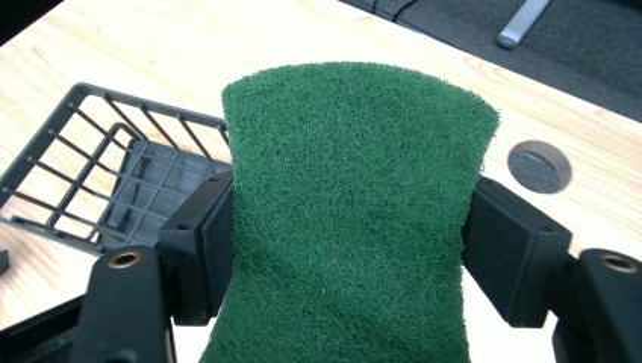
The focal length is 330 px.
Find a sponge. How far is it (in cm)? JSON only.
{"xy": [359, 138], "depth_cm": 7.8}
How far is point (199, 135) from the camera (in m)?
0.301
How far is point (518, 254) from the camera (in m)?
0.070
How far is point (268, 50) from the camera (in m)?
0.339
